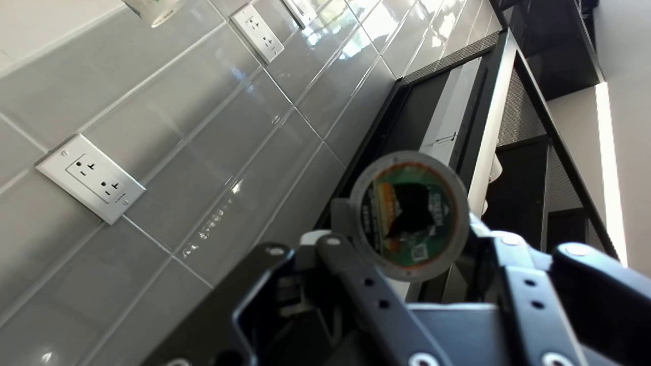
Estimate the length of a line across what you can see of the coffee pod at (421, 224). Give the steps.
Real size ~ 4.8 cm
Opposite edges: (361, 173), (458, 256)
Size in the image = sqrt((458 - 361)**2 + (256 - 173)**2) = 128 px
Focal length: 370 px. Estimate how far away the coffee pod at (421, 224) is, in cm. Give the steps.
Depth = focal length * real size / size in the image = 370 * 4.8 / 128 = 13.9 cm
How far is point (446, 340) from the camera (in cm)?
8.1
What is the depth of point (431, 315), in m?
0.089
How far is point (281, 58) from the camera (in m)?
0.727
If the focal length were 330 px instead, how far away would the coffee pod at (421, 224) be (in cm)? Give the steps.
Depth = focal length * real size / size in the image = 330 * 4.8 / 128 = 12.4 cm
